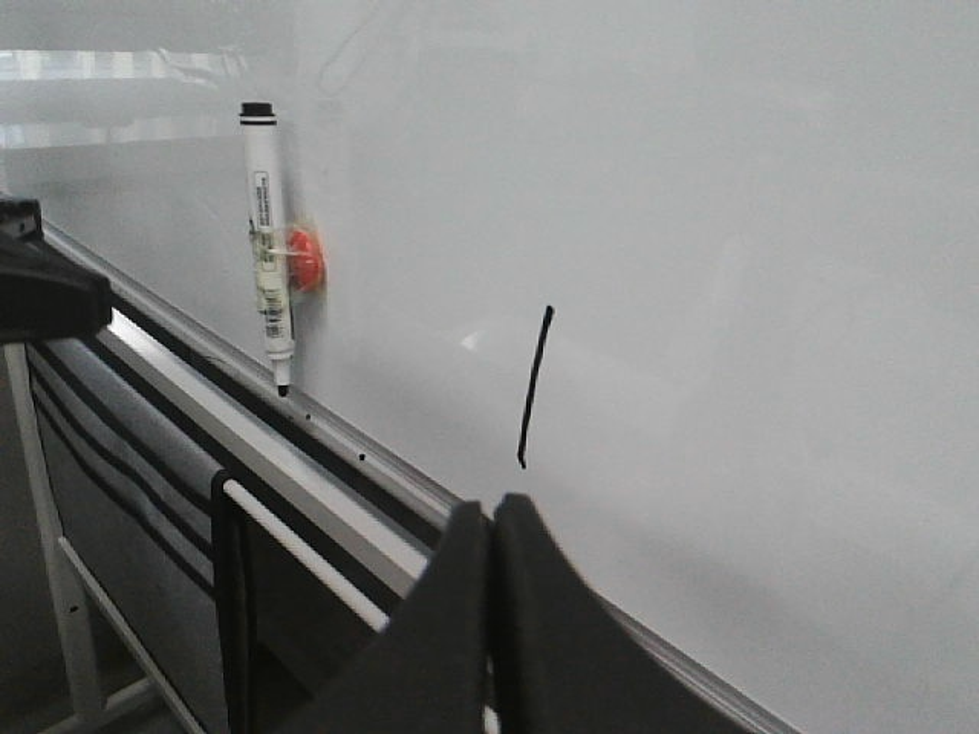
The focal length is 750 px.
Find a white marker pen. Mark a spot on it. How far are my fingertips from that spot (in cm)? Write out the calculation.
Where the fingertips would meet: at (499, 554), depth ≈ 11.7 cm
White marker pen: at (260, 129), depth ≈ 33.5 cm
Ahead = object depth - fingertip depth = 33.5 - 11.7 = 21.8 cm
Right of the fingertips ≈ -10.5 cm
Down from the fingertips ≈ -13.0 cm
Distance = √(ahead² + right² + down²) = √(21.8² + (-10.5)² + (-13.0)²) = 27.5 cm
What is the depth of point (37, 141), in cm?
62.6
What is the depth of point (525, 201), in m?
0.261
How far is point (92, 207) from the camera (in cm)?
57.1
